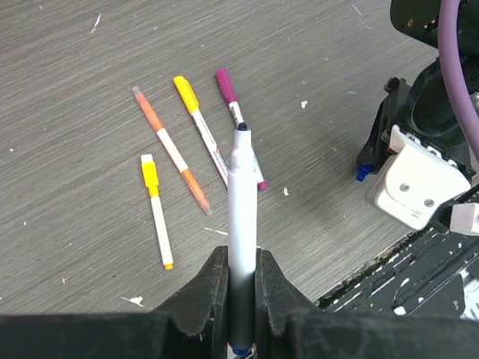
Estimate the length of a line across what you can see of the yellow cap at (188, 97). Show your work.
Actual size ≈ 4.2 cm
Edge pixels: (178, 75), (195, 111)
Apparent size = √((195 − 178)² + (111 − 75)²) = 40 px
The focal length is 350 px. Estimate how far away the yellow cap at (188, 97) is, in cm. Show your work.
Distance = focal length × actual size ÷ apparent size = 350 × 4.2 ÷ 40 = 36.8 cm
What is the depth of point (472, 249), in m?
0.41
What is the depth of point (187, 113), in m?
0.37
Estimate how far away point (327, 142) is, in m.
0.40
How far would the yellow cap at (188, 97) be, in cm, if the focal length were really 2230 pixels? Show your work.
Distance = focal length × actual size ÷ apparent size = 2230 × 4.2 ÷ 40 = 234.2 cm
